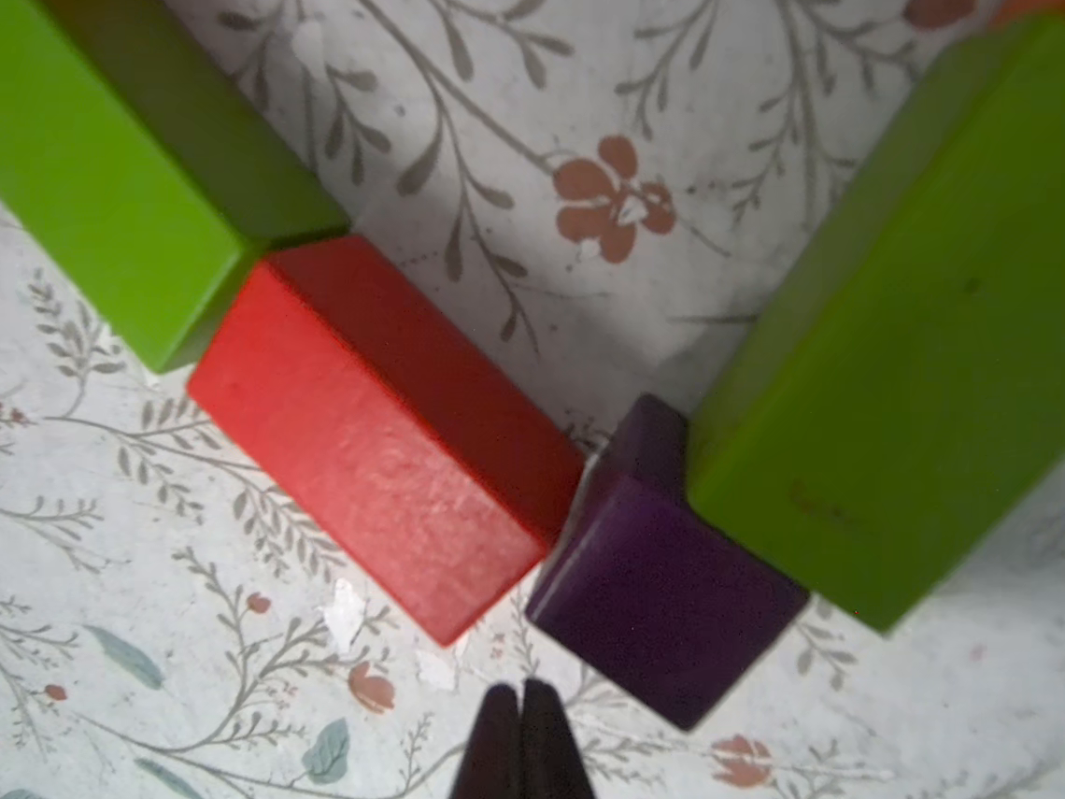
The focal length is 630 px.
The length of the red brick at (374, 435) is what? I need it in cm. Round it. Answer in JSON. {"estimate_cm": 6}
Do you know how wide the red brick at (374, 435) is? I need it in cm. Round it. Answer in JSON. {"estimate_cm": 4}
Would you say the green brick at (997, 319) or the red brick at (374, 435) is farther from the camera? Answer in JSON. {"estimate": "red brick"}
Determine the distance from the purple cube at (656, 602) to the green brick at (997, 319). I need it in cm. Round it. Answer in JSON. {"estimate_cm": 5}
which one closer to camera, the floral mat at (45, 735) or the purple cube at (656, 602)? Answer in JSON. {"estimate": "purple cube"}
